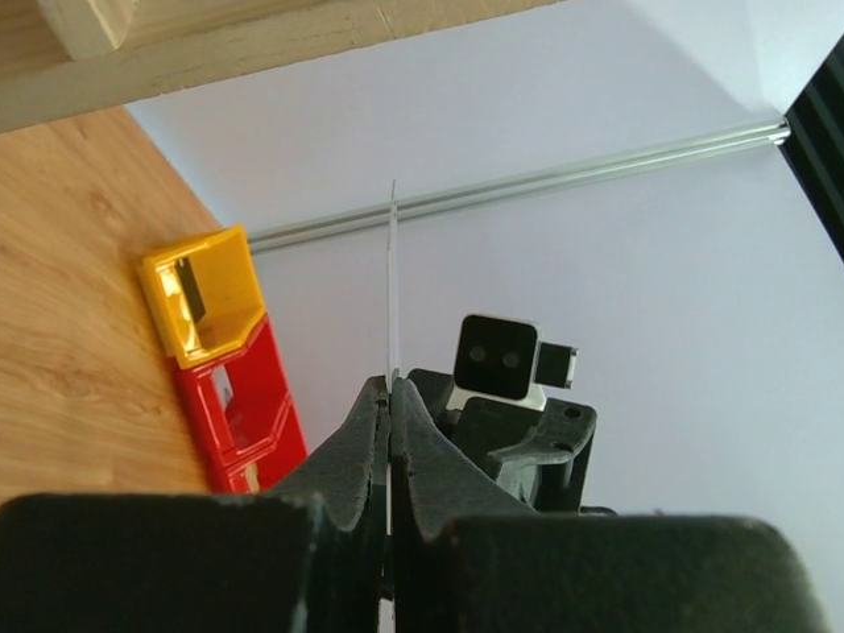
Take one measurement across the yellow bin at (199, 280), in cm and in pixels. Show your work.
Physical span ≈ 12.5 cm
Opposite edges: (186, 239), (226, 352)
Apparent span = √((226 - 186)² + (352 - 239)²) = 120 px
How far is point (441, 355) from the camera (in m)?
0.88
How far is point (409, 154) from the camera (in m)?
0.85
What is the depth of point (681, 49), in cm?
74.3
